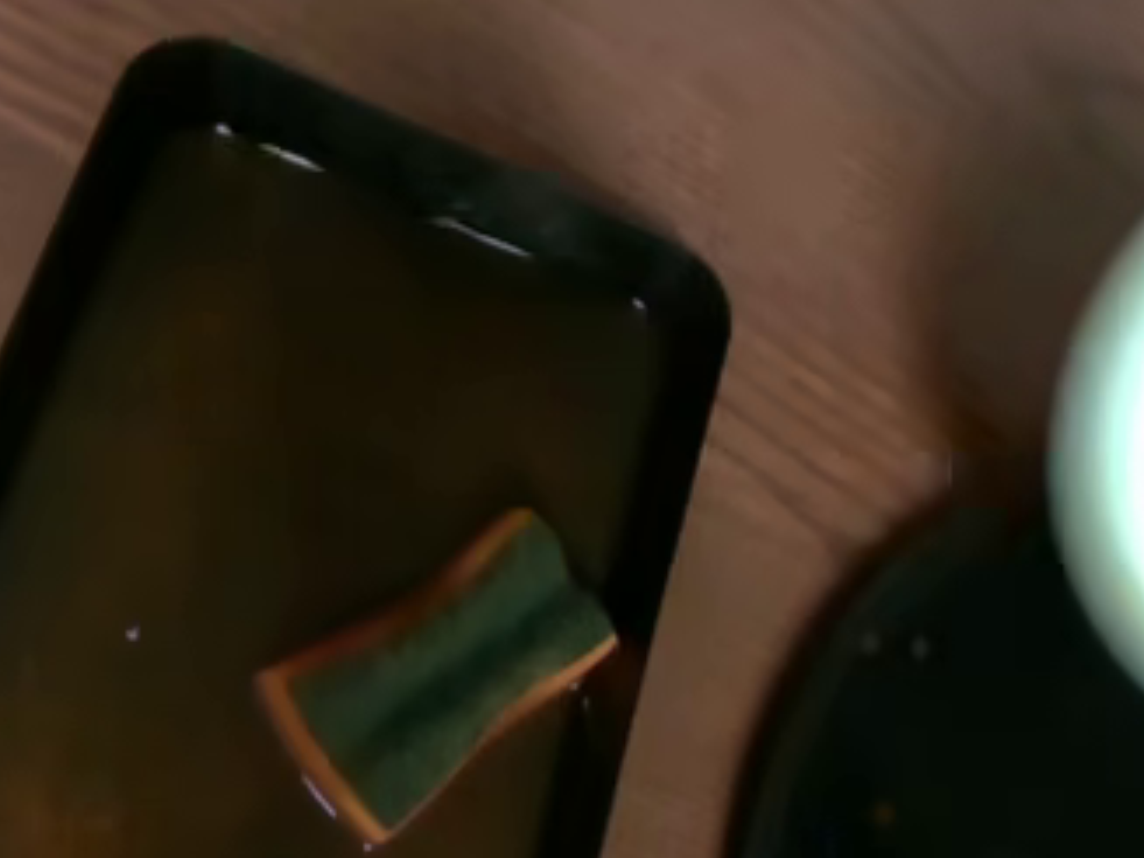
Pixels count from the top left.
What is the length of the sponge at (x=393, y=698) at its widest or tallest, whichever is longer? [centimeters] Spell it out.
nine centimetres
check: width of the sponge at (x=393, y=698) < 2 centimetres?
no
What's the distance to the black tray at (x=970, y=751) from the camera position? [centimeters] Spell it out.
forty-one centimetres
